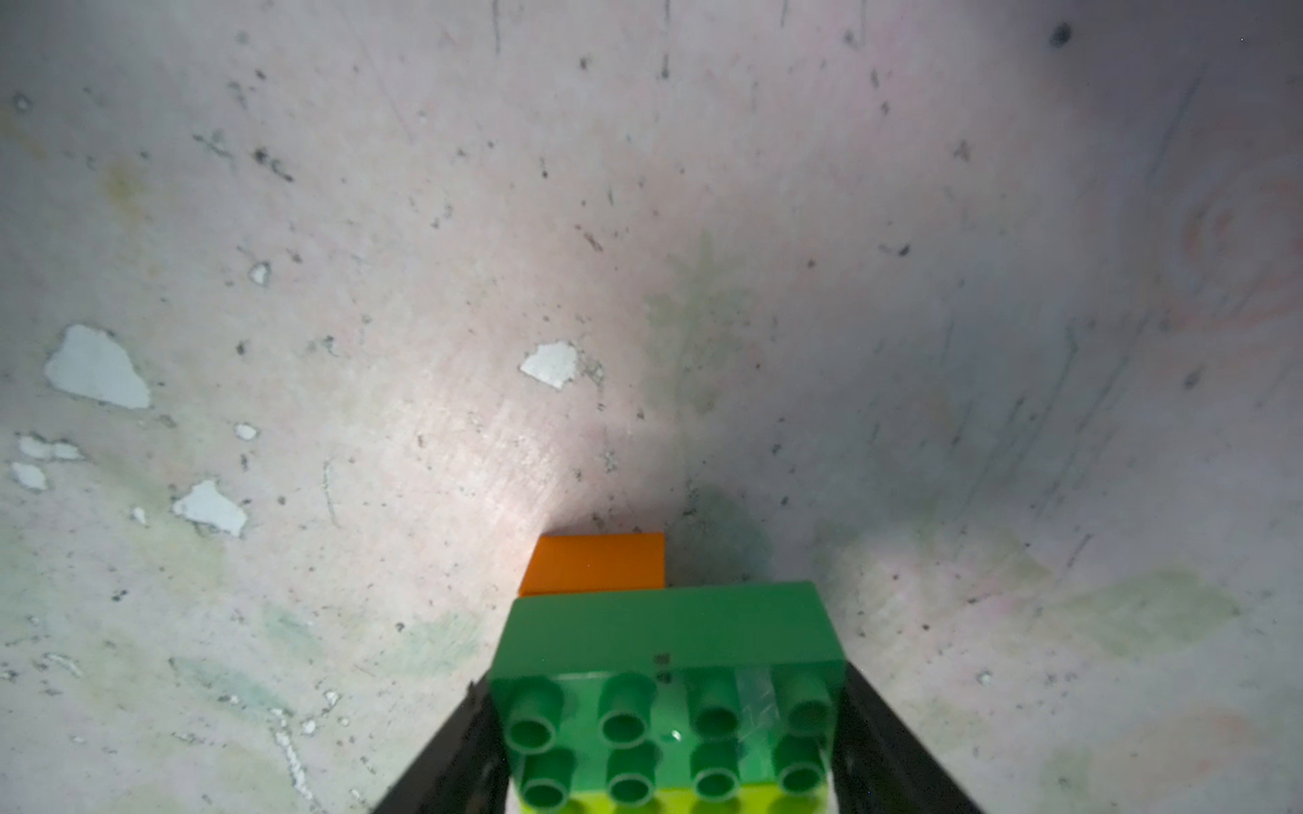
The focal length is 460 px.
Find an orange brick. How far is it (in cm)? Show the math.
Location: (600, 565)
Edge pixels: (528, 566), (664, 562)
Span in pixels = sqrt((664 - 528)**2 + (566 - 562)**2) = 136 px
Real span ~ 3.2 cm
Depth = focal length * real span / span in pixels = 460 * 3.2 / 136 = 10.8 cm
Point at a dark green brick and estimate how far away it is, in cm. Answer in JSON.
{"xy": [669, 626], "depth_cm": 8.5}
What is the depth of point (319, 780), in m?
0.151
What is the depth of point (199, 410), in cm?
10.5
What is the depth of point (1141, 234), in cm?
9.0
